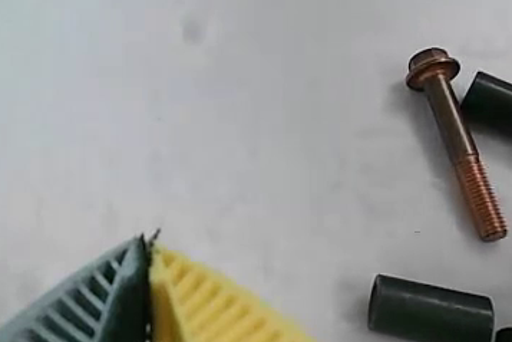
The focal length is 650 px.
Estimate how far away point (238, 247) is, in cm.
22.6
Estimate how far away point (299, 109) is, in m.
0.256
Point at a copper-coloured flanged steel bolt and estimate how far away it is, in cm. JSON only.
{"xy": [430, 69], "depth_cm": 24.8}
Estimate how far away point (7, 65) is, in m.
0.276
